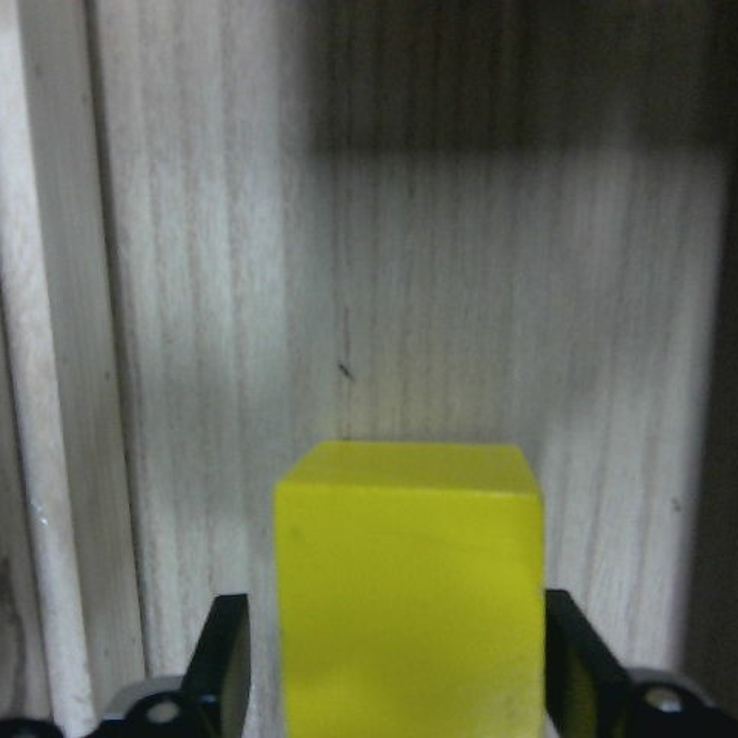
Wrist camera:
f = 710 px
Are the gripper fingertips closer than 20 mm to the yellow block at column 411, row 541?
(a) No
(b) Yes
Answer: (a) No
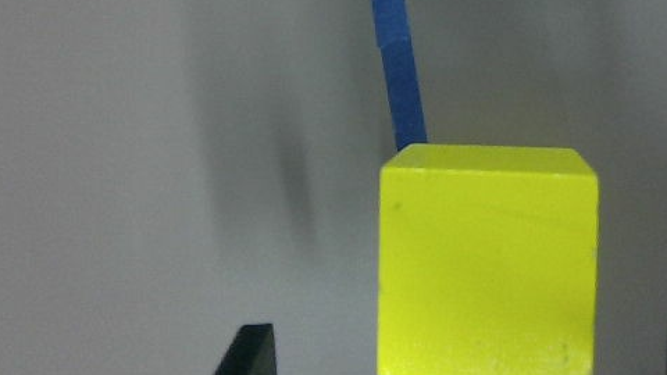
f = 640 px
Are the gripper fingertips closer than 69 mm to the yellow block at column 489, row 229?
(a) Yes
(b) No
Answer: (a) Yes
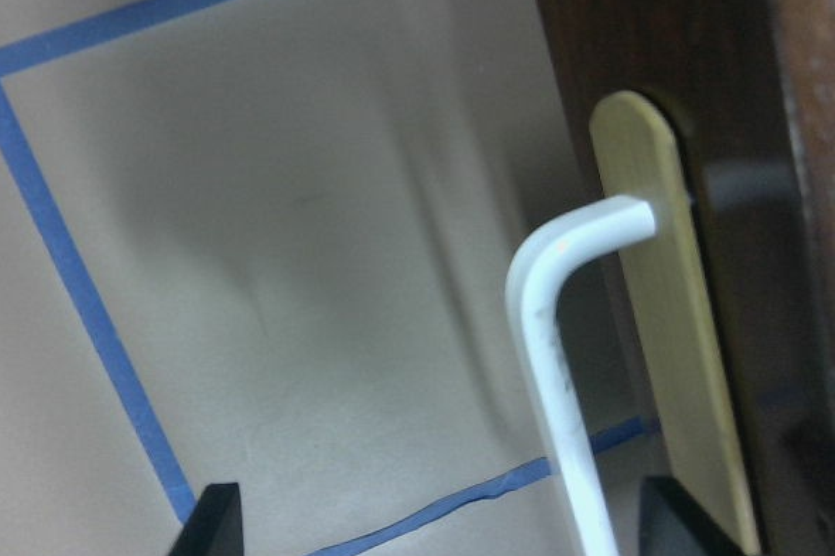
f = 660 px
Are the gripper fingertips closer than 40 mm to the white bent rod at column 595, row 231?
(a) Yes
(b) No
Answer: (b) No
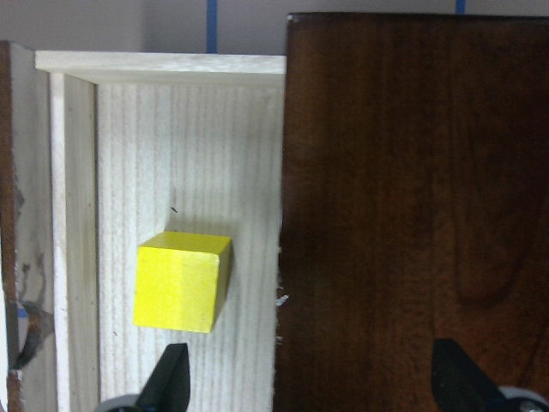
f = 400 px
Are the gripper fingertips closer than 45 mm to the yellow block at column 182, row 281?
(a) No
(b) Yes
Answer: (a) No
